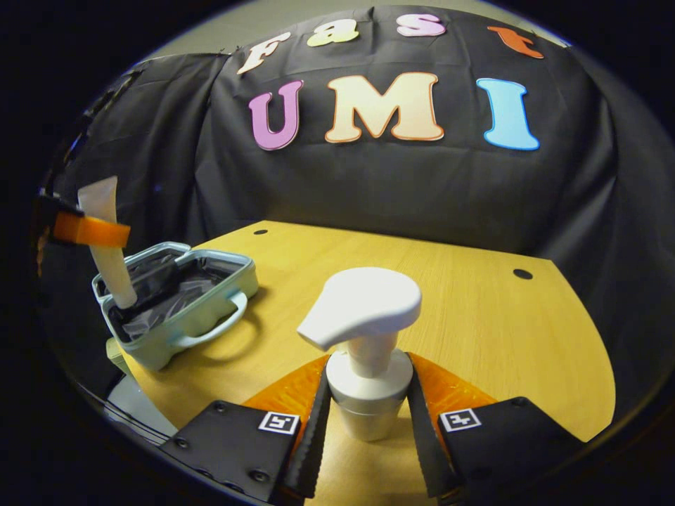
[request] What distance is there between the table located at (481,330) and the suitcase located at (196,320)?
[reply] 497 mm.
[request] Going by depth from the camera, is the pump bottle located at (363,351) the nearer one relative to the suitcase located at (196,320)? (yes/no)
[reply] Yes.
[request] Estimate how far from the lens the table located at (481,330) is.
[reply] 313 mm.
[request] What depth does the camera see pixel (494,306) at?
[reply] 369 mm.
